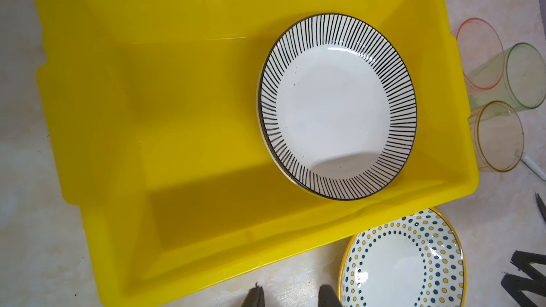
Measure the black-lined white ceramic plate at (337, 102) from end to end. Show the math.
Real size: about 20.1 cm
Edges: (337, 14), (337, 199)
Size in the image = 199 - 14 = 185 px
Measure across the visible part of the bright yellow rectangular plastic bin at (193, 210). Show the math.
Real size: about 37.7 cm
Edges: (54, 155), (460, 66)
Size in the image = sqrt((460 - 54)^2 + (155 - 66)^2) = 416 px
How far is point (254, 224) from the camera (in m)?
0.270
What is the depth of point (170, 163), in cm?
24.8
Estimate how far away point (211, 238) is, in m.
0.256
